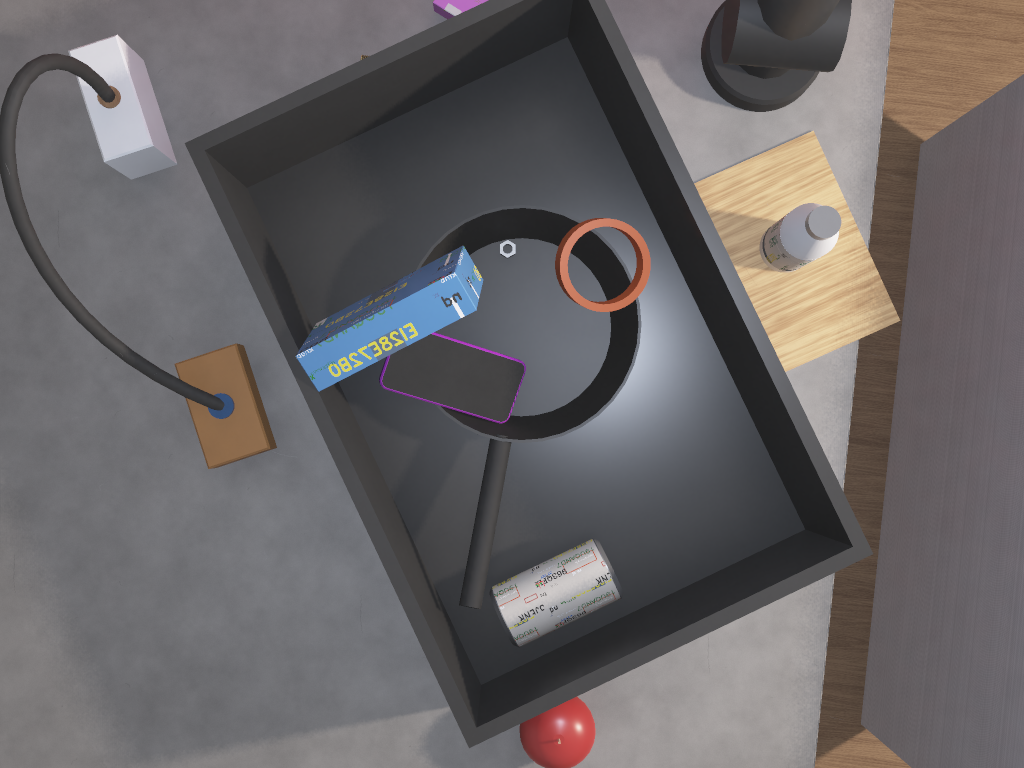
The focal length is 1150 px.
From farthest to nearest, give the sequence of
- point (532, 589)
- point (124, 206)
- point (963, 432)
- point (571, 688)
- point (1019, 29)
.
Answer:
point (1019, 29) → point (963, 432) → point (124, 206) → point (532, 589) → point (571, 688)

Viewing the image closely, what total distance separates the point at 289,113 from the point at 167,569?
19.25 inches

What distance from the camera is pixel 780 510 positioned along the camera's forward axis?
1196mm

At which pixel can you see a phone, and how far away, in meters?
(455, 376), 1.148 meters

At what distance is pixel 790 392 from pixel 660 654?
0.262m

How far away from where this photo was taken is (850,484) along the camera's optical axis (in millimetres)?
1984

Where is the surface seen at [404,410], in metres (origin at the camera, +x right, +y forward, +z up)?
(-0.112, 1.199, -0.028)

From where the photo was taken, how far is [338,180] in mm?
1207

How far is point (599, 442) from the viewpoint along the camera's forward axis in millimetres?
1198

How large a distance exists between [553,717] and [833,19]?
0.713 metres

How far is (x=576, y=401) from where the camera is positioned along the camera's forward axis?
1.190 meters

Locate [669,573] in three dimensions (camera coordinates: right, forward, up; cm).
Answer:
(16.3, 119.4, -19.7)

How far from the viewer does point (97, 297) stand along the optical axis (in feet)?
3.956

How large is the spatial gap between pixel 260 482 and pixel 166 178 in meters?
0.335

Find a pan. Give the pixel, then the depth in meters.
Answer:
[540,336], 1.198 meters

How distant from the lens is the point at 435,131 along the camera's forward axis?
120.9cm

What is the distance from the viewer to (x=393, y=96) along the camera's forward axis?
113.8cm

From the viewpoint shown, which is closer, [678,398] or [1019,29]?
[678,398]

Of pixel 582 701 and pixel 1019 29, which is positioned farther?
pixel 1019 29
